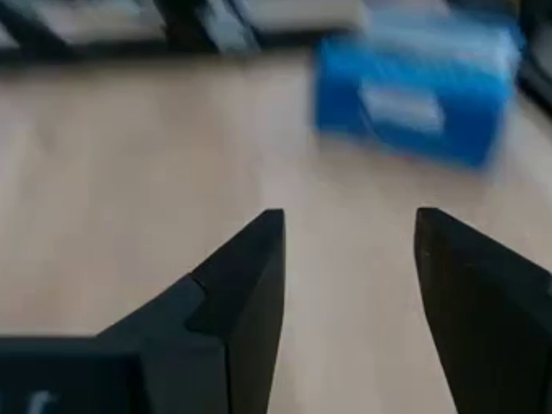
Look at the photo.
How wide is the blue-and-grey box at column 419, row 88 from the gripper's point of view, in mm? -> I'd say 168mm.
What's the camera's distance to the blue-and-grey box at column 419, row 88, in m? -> I'd say 0.431m.
